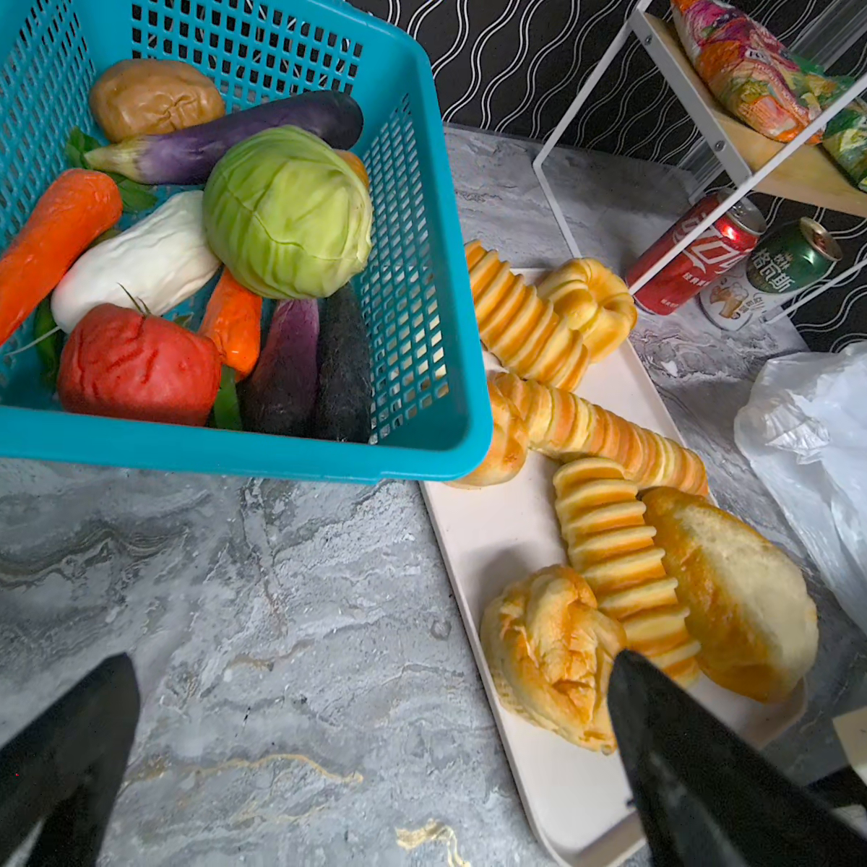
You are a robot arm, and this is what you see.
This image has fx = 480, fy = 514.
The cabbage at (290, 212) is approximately 3.1 in in width.
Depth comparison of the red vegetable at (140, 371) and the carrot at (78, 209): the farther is the carrot.
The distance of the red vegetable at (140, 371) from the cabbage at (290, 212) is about 3.9 in.
